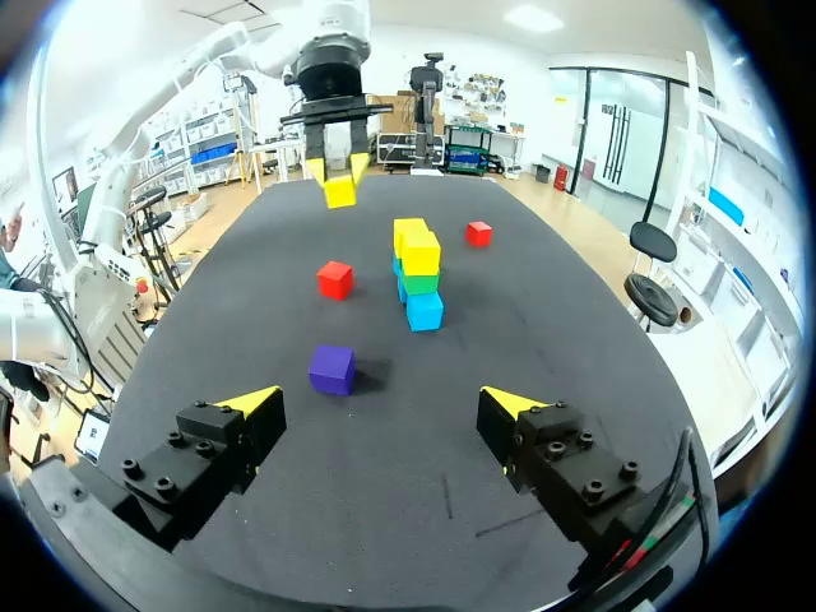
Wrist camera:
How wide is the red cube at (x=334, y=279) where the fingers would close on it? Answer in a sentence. A gripper closing on the red cube at (x=334, y=279) needs an opening of about 4.0 cm.
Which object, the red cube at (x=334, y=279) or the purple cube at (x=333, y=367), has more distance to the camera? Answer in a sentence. Comparing the red cube at (x=334, y=279) with the purple cube at (x=333, y=367), the object at greater depth is the red cube.
